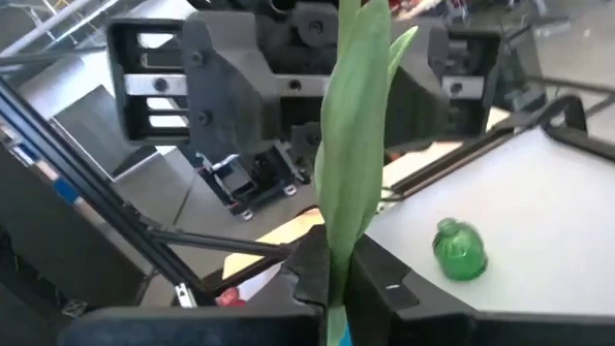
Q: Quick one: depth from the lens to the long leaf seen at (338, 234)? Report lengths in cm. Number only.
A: 9.4
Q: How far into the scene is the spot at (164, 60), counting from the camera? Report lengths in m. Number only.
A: 0.153
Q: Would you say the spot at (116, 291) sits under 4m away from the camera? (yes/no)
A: Yes
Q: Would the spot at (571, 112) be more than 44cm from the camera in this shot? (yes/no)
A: Yes
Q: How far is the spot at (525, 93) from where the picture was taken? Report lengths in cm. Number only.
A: 207.1
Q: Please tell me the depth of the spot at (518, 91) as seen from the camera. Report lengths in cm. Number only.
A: 207.3
